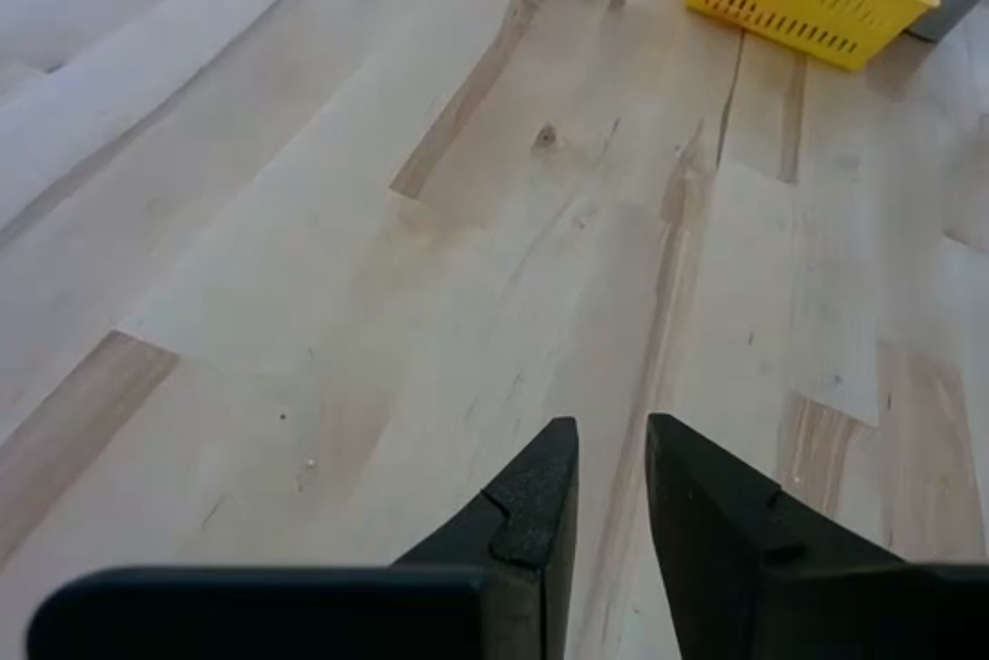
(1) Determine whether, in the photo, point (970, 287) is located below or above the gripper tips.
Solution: above
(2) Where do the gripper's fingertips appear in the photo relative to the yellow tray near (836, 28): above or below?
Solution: below
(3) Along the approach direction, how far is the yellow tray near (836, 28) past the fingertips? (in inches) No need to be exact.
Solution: 13 inches
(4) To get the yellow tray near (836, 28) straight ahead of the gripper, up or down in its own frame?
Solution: up
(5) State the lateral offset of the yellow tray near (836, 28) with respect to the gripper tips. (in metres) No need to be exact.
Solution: right: 0.16 metres
